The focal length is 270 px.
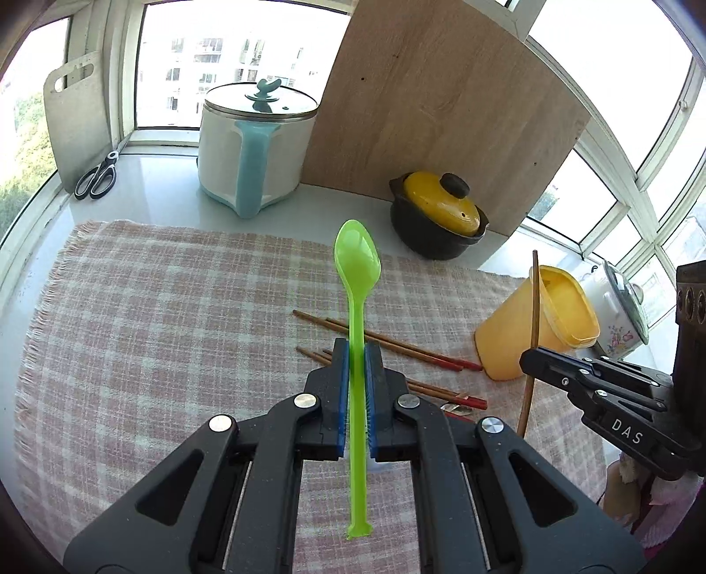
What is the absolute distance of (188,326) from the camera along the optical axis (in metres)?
0.239

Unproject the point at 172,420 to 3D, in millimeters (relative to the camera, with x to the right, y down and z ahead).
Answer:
(-163, 126, 179)

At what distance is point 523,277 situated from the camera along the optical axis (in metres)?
0.523

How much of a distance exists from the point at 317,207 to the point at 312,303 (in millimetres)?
186

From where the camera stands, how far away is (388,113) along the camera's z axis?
1.238ft

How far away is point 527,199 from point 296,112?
1.816ft

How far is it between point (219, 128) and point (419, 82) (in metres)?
0.304

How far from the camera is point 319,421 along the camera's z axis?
0.073 m

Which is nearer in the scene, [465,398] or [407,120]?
[465,398]

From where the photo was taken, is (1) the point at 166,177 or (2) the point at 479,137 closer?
(1) the point at 166,177

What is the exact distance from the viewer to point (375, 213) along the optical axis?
472 millimetres

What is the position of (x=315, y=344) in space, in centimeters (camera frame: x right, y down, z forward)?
(-4.1, 6.9, 28.1)

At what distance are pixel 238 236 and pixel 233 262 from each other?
4.3 centimetres

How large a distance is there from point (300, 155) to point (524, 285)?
35.5 cm

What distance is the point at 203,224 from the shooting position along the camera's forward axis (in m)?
0.326

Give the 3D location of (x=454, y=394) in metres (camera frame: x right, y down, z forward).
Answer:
(0.121, 0.137, 0.289)

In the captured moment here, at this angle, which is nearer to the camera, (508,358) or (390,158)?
(508,358)

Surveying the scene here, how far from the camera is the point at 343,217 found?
0.433 m

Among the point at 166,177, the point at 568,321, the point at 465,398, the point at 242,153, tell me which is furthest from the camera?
the point at 166,177

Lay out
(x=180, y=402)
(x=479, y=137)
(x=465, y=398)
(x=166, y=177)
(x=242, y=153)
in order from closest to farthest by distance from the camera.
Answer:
(x=180, y=402) → (x=242, y=153) → (x=465, y=398) → (x=166, y=177) → (x=479, y=137)

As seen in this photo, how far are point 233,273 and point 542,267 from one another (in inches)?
15.08

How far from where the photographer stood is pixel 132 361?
192 millimetres

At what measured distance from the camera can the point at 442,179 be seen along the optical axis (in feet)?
1.289
